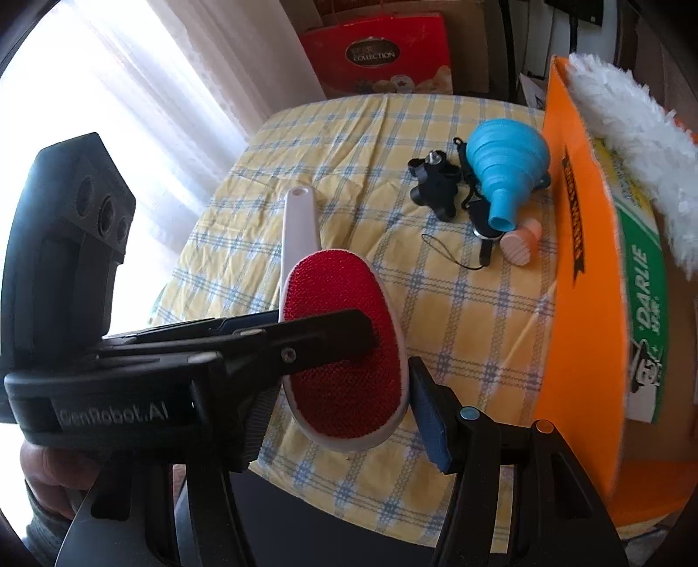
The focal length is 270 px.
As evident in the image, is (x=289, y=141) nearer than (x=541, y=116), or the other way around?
(x=541, y=116)

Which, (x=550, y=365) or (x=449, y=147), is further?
(x=449, y=147)

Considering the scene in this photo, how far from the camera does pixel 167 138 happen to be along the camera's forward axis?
306mm

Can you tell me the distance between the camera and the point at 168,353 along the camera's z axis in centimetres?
6.9

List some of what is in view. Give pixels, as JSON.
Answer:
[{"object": "green toothpaste pack", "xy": [646, 305]}]

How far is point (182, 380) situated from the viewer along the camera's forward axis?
0.06 meters

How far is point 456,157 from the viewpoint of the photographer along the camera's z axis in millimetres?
202

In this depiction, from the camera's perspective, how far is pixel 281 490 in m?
0.14

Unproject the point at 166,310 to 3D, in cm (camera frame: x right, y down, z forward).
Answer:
(-19.6, 2.5, 24.9)

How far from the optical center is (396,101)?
262 mm

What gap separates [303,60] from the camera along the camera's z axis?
0.40 metres

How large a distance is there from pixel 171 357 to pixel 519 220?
202 millimetres

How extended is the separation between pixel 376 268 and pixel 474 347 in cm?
8.6

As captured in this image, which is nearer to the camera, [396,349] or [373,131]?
[396,349]

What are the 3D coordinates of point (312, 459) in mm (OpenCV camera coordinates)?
(-20, 108, 143)

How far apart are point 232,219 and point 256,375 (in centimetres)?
23.6

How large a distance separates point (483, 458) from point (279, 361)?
0.219 feet

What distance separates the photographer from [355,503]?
4.89 inches
